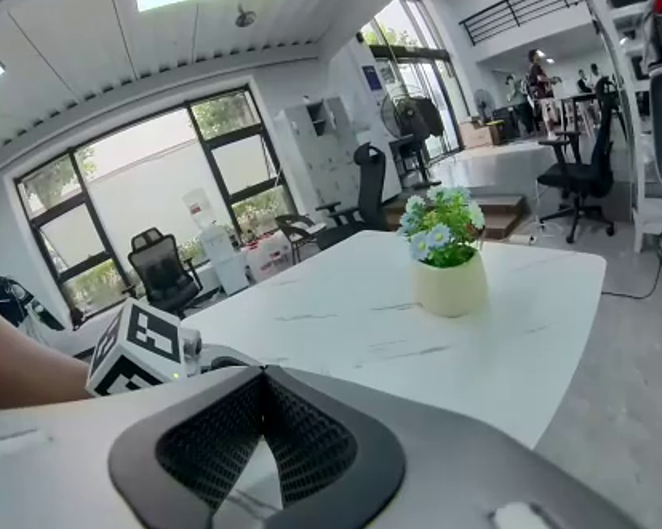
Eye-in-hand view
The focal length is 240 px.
- closest to lens, the point at <123, 51> or the point at <175, 45>: The point at <123, 51>.
- the point at <355, 170> depth estimate: 3.15 m.
- closer to viewer the point at <226, 165> vs the point at <459, 87>: The point at <226, 165>.
- the point at <482, 171> camera distance: 3.30 m.
